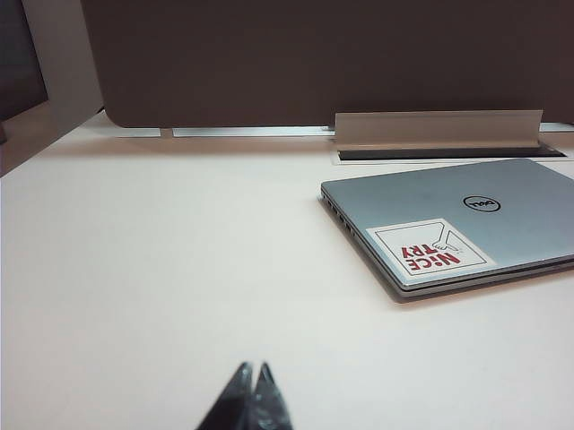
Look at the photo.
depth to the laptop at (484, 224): 44.9cm
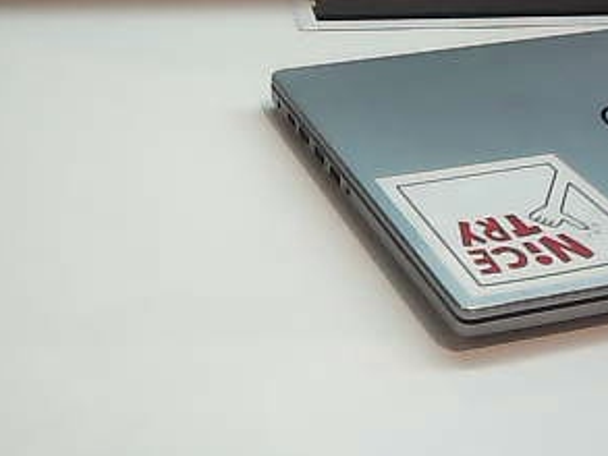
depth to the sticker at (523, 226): 41.6cm
